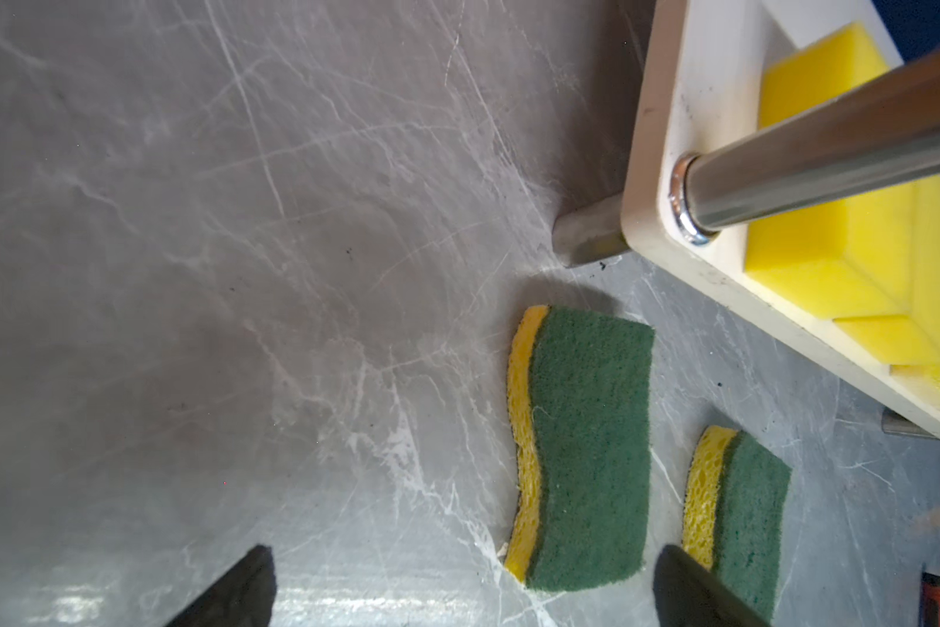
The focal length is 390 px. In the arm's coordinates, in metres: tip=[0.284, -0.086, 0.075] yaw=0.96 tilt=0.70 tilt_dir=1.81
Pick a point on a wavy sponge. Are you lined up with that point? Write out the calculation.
Wavy sponge: pixel (580, 360)
Spot straight below the gripper: (378, 493)
Error right in the image ≈ 0.082 m
Error up in the image ≈ 0.047 m
Image right, in the arm's axes = (cos(yaw), sin(yaw)) = (cos(0.96), sin(0.96)) = (0.574, 0.819)
Image up, in the arm's axes = (-sin(yaw), cos(yaw)) = (-0.819, 0.574)
Move = error right × image right + error up × image up = 0.082 × (0.574, 0.819) + 0.047 × (-0.819, 0.574) = (0.009, 0.094) m
Target = tip + move = (0.284, -0.086) + (0.009, 0.094) = (0.293, 0.008) m
Distance to move = √(0.009² + 0.094²) = 0.094 m
Lined up (within 0.02 m)? 0.094 ≥ 0.02, so no
